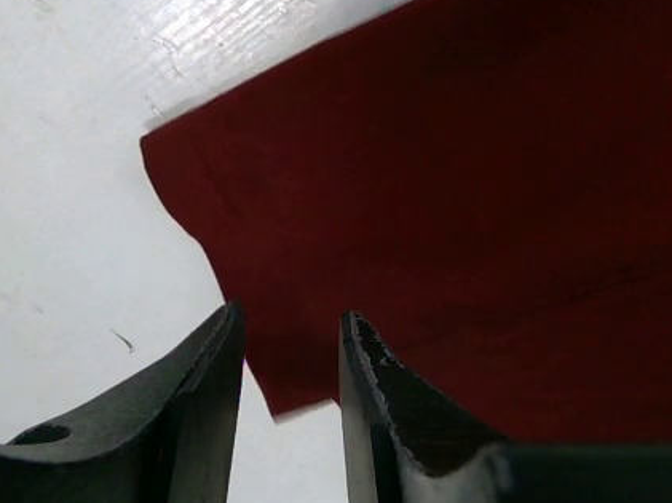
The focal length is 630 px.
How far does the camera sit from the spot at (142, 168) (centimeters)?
23.1 centimeters
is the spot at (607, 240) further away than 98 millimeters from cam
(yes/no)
yes
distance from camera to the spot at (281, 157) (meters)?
0.217 meters
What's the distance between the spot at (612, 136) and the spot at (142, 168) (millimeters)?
164 millimeters
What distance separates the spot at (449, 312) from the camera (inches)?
9.6 inches
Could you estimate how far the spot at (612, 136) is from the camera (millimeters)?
205 millimeters
